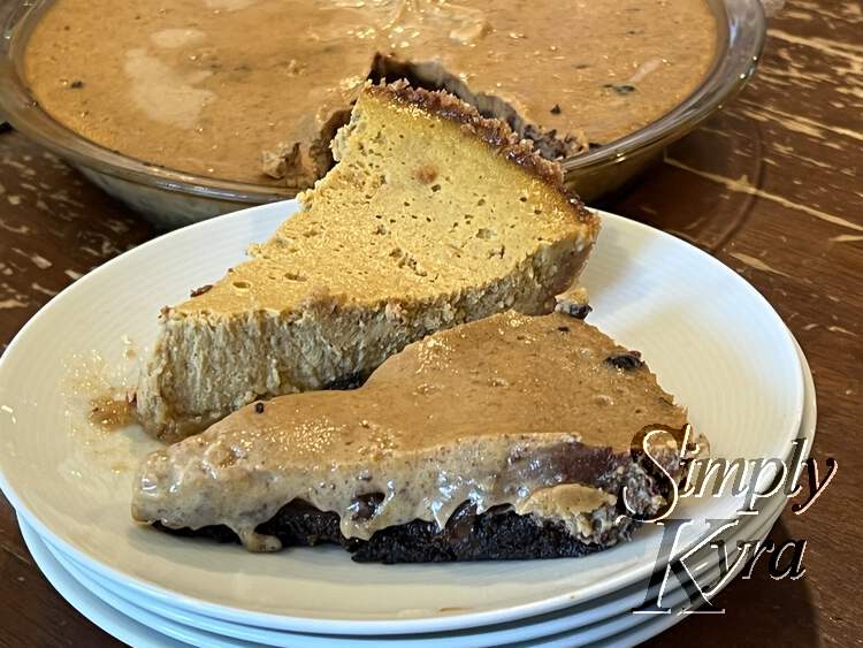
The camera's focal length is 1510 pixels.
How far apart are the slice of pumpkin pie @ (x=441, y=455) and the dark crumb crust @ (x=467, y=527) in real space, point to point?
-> 1.6cm
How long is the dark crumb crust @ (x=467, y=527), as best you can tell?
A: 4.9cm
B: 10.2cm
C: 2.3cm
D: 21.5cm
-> B
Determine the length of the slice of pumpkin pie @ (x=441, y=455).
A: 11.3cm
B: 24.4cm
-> A
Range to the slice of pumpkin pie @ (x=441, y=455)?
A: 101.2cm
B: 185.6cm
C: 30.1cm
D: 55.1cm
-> C
